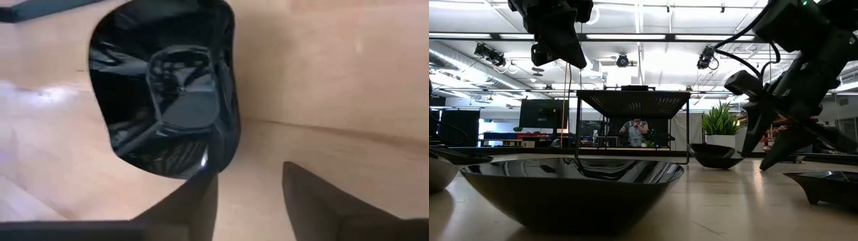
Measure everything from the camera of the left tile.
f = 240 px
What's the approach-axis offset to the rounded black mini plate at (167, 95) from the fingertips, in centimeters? 0.6 cm
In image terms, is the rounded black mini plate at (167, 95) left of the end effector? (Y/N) Y
